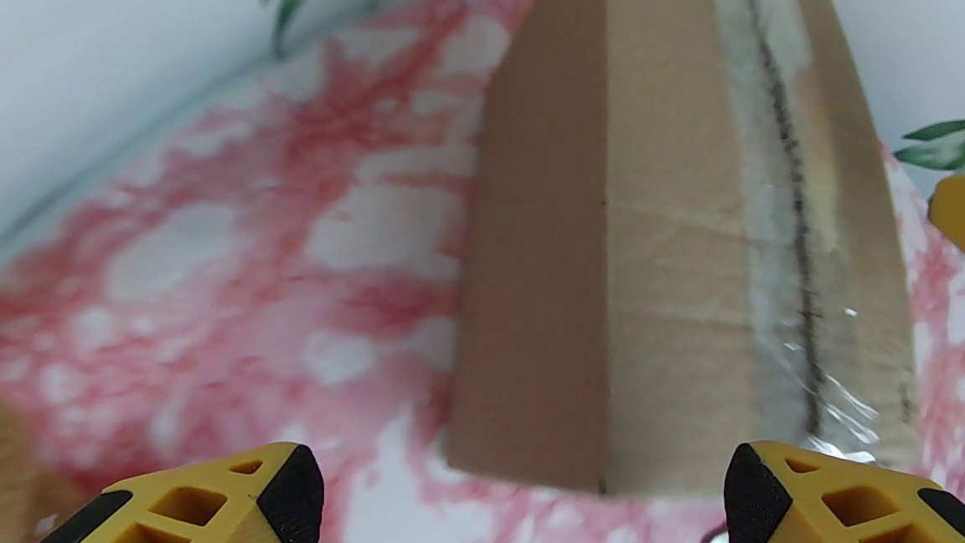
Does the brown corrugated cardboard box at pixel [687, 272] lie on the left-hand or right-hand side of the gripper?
Right
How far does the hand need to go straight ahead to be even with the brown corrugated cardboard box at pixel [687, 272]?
53 mm
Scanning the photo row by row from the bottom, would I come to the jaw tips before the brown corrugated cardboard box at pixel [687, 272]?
Yes
